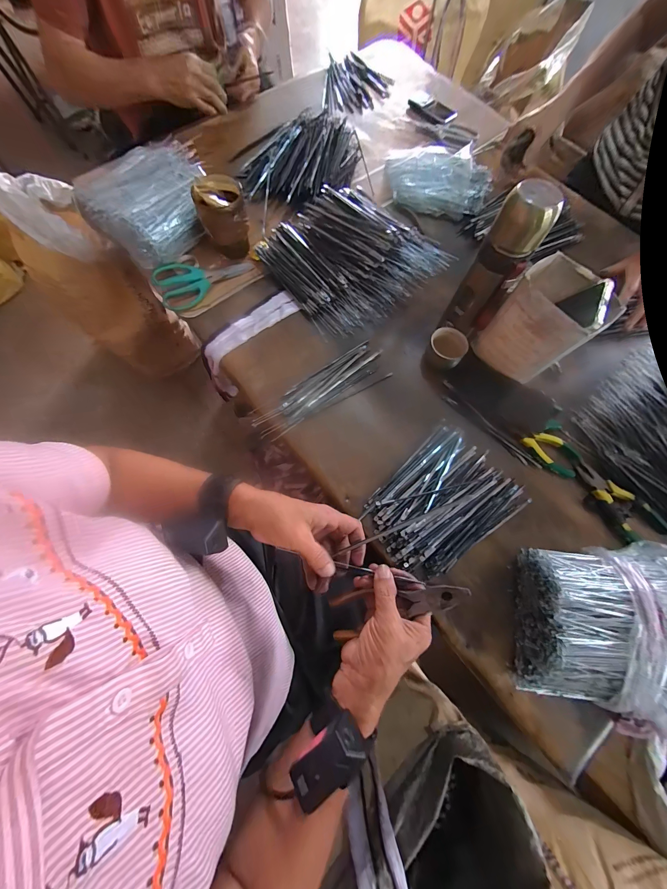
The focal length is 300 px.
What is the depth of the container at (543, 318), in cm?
46.2
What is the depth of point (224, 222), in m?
0.521
